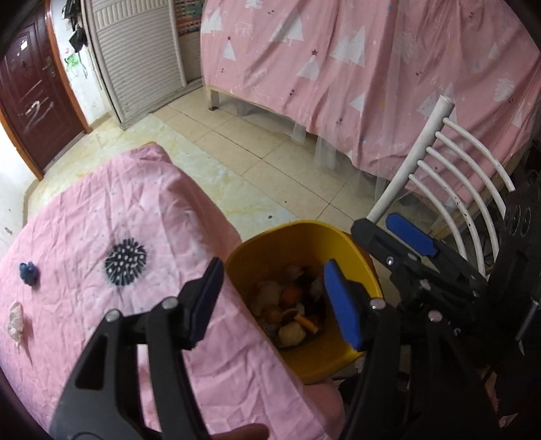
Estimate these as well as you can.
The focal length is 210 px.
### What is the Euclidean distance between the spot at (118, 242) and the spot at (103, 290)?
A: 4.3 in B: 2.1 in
B: 2.1 in

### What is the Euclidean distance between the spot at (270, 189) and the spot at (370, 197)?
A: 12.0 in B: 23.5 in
B: 23.5 in

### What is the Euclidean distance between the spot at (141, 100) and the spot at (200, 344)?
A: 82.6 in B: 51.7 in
A: 82.6 in

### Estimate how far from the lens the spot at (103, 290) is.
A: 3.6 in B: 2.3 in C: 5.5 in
C: 5.5 in

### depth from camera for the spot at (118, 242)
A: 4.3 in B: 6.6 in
B: 6.6 in

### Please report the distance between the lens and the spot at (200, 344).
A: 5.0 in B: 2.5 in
A: 5.0 in

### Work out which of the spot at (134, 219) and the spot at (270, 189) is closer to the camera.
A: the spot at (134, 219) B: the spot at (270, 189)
A: the spot at (134, 219)

